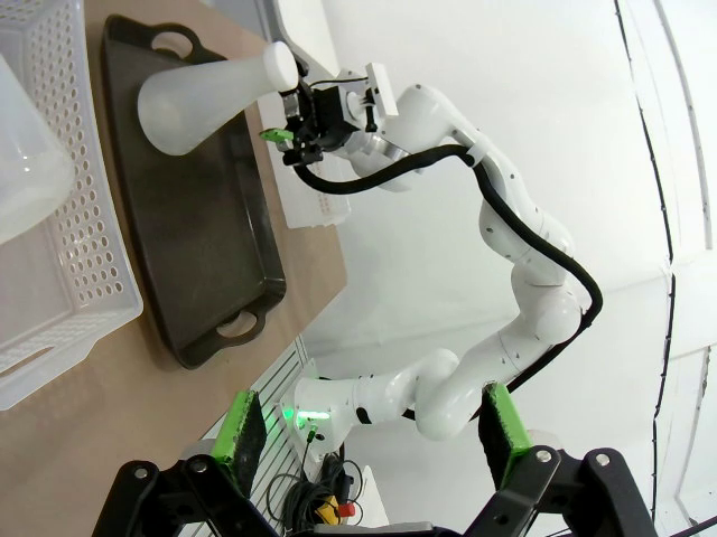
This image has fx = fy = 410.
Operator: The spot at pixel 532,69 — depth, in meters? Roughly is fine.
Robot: 1.40 m.
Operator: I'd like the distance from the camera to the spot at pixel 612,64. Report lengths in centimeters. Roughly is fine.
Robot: 132 cm.
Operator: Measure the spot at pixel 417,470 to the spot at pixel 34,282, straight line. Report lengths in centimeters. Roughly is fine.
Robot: 206 cm.
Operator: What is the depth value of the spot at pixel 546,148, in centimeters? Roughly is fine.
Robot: 149 cm.
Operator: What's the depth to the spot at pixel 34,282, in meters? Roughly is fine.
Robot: 0.24 m.
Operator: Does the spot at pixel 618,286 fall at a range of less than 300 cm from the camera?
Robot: Yes.
